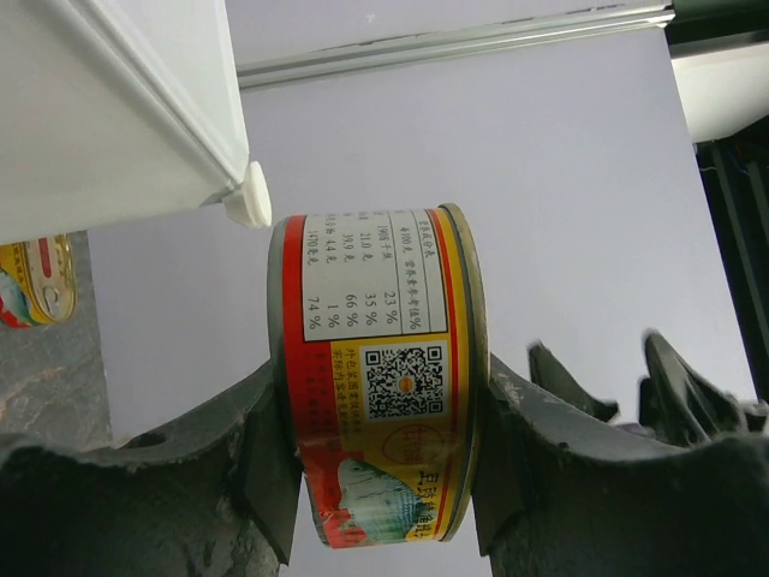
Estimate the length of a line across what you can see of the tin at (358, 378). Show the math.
True size ≈ 4.4 cm
Endpoints: (278, 385), (489, 369)
Apparent size = √((489 - 278)² + (385 - 369)²) = 212 px
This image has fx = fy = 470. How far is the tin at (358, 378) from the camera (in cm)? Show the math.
Distance = focal length · true size / apparent size = 470 · 4.4 / 212 = 9.8 cm
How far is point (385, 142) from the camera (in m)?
0.723
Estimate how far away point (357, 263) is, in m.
0.099
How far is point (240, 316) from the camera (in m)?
0.684
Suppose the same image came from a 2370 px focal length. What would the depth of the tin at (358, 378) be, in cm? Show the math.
Distance = focal length · true size / apparent size = 2370 · 4.4 / 212 = 49.2 cm
